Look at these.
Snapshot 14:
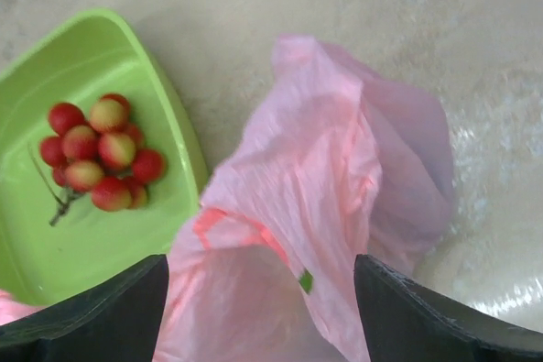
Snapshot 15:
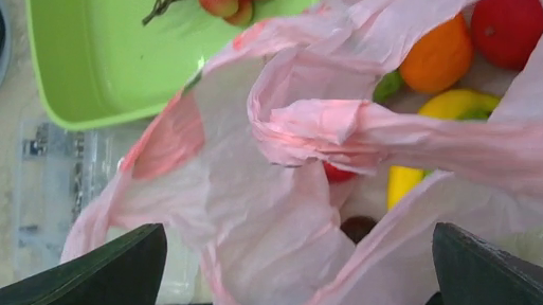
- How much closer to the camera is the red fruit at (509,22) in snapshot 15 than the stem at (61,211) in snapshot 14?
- 14.2 cm
